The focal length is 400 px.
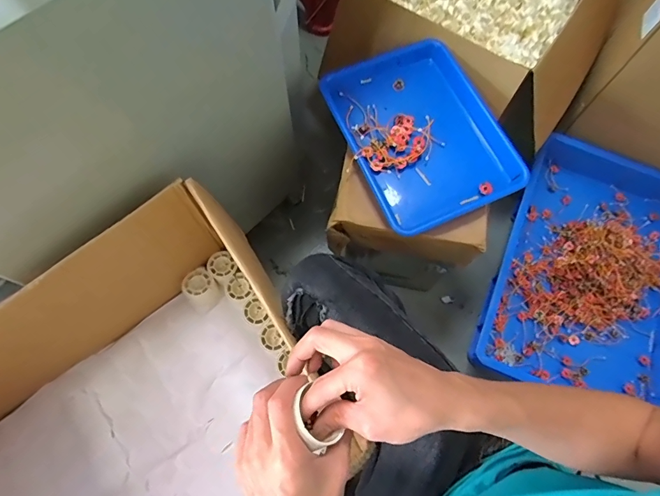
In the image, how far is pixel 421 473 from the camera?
46.6cm

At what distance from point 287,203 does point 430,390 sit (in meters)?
0.764

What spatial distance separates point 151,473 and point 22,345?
1.008ft

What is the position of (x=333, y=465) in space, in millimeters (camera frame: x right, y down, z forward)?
(3, 176, 322)

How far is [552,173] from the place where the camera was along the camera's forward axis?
3.423 ft

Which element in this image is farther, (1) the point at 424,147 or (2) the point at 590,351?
(2) the point at 590,351

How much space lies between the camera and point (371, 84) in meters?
0.748

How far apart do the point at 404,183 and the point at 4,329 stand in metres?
0.693

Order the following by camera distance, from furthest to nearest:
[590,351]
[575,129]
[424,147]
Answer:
[575,129], [590,351], [424,147]

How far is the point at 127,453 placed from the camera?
0.667 m

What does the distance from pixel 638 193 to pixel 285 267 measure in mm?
907

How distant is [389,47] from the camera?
812 millimetres

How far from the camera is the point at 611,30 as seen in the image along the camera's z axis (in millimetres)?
886

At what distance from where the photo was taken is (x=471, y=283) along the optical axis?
0.964m

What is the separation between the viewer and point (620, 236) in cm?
96.5

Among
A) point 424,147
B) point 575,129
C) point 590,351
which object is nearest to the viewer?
point 424,147

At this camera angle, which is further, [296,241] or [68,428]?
[296,241]

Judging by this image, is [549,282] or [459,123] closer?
[459,123]

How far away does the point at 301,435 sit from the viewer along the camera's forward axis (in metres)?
0.313

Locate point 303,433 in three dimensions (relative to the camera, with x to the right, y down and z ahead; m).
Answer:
(-0.020, 0.145, 0.313)

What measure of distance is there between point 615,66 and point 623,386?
700 mm

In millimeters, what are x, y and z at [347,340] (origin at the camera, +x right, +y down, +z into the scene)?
(14, 76, 327)

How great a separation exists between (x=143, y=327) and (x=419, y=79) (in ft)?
2.266
